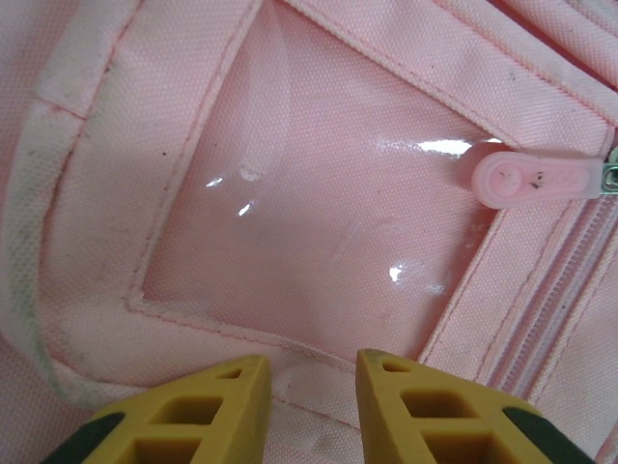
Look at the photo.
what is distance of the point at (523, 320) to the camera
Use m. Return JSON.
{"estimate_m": 0.113}
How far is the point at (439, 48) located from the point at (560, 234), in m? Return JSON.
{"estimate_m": 0.065}
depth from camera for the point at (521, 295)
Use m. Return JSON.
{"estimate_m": 0.110}
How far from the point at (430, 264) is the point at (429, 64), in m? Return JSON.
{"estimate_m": 0.052}
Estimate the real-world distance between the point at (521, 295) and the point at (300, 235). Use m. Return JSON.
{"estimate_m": 0.069}
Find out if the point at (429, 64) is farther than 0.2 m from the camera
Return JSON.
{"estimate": false}
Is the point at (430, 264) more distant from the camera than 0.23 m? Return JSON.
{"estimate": false}
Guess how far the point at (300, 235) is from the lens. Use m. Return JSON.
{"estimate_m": 0.094}
